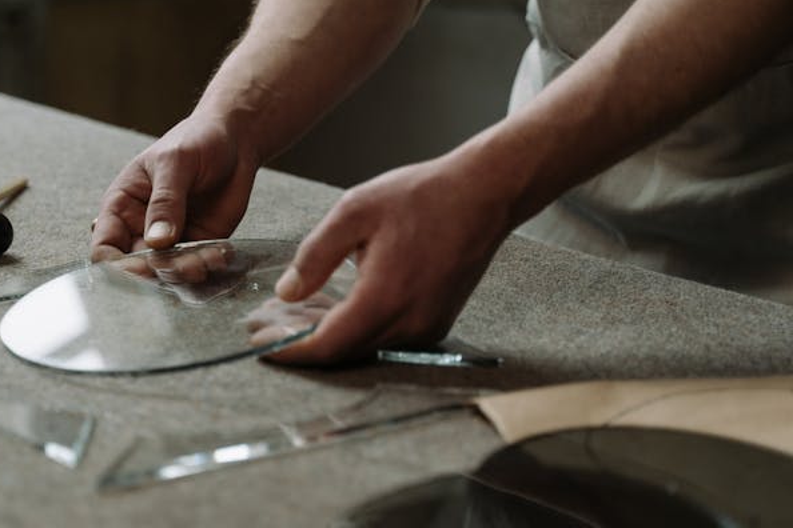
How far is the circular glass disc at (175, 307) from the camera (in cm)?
79.0
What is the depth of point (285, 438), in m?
0.64
